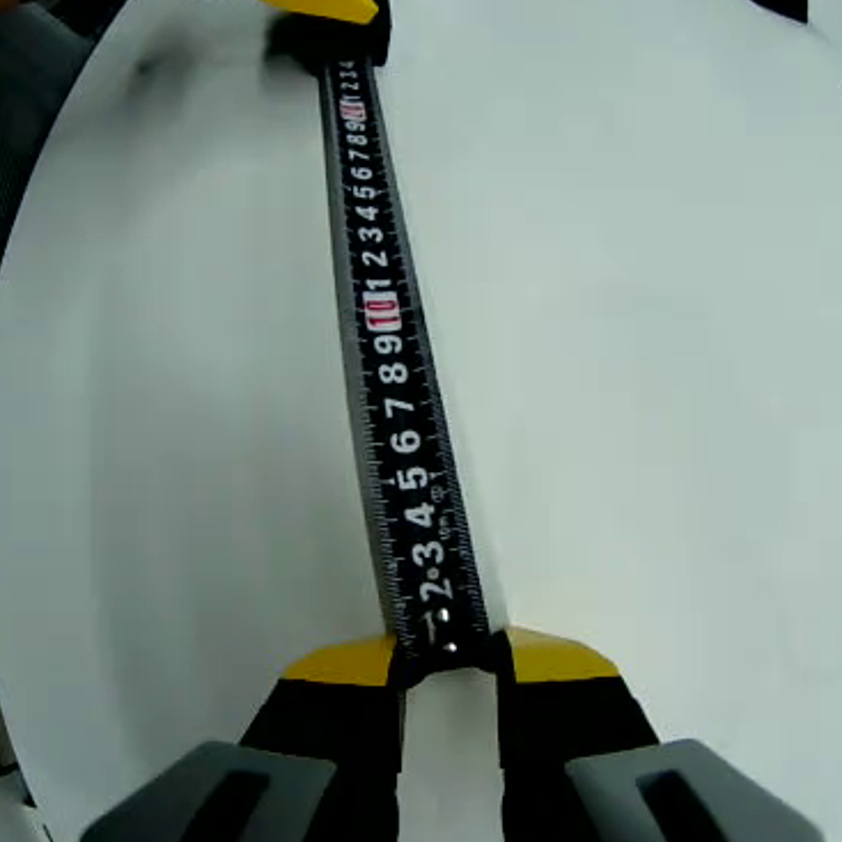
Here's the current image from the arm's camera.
How wide is the tape measure, for grasping purposes?
2.4 centimetres

Distance of the tape measure from the lens?
11.2 centimetres

